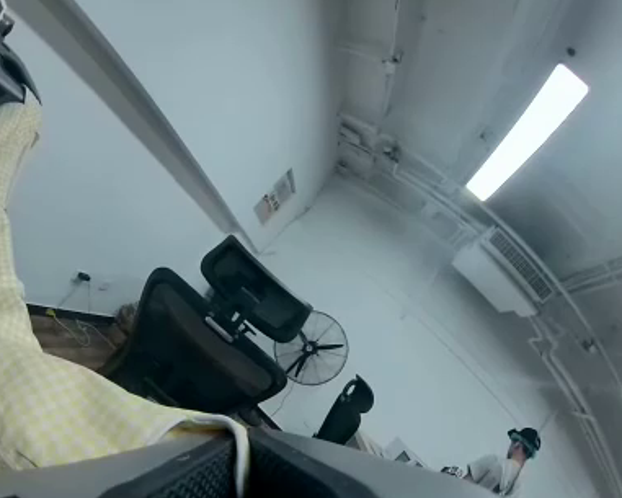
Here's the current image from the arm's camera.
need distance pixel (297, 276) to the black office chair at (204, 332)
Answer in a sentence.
Pixel (297, 276) and the black office chair at (204, 332) sit about 8.0 feet from each other.
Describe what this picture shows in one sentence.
A tilted view of a white-walled room with black mesh office chairs, a round fan, a yellow-and-white checked cloth, a person in a dark cap at the lower right, and a bright ceiling light near pipes and a white air-conditioning unit.
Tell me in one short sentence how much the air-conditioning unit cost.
The photo can't tell me what it cost.
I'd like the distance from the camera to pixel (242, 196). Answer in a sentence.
Pixel (242, 196) appears at a camera distance of 6.9 feet.
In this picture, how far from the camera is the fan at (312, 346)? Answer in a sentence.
Along the camera's viewing axis, the fan at (312, 346) is 8.1 feet out.
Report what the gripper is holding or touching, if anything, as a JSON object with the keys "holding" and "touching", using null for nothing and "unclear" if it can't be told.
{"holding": "unclear", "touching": "unclear"}
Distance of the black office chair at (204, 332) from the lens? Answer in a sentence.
Relative to the camera, the black office chair at (204, 332) sits at a depth of 2.0 feet.
